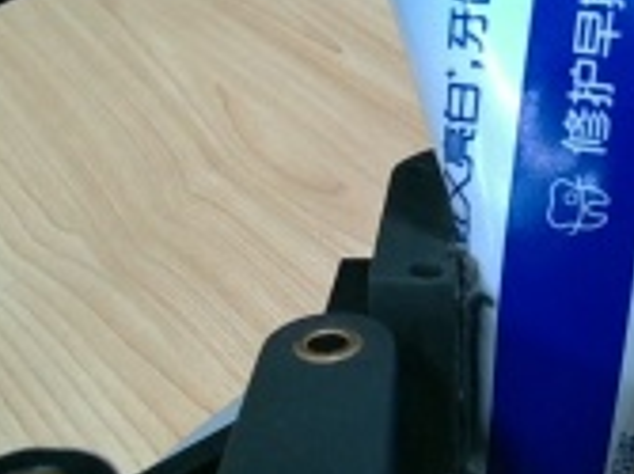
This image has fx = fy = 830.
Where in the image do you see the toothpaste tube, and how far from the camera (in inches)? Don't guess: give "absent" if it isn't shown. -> (582, 115), 2.7in
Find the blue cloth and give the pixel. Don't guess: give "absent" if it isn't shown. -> absent
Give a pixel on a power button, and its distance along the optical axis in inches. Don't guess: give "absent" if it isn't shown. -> absent
